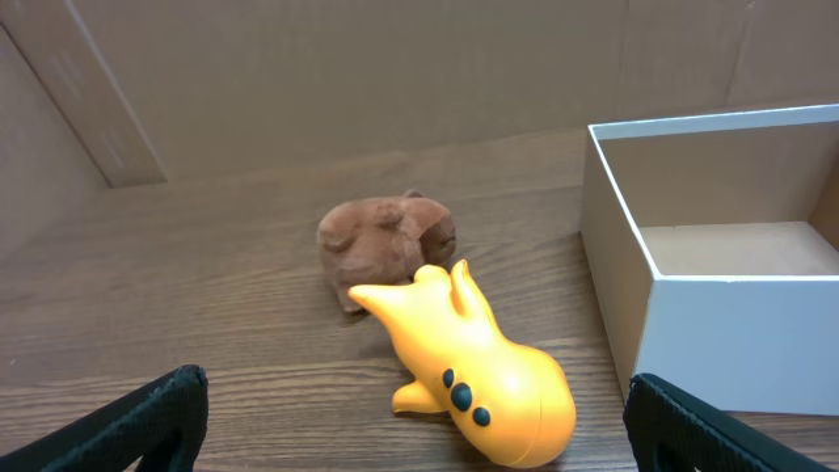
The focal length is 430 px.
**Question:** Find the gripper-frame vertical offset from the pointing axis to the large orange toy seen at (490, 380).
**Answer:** 0.079 m down

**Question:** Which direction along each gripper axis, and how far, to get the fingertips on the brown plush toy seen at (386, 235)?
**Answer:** 0.026 m left, 0.070 m down and 0.223 m forward

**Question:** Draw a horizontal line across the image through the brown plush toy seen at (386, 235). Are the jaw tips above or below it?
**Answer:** below

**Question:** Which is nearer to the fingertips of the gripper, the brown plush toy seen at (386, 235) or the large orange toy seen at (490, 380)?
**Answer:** the large orange toy

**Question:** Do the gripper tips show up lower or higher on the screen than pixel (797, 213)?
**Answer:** lower

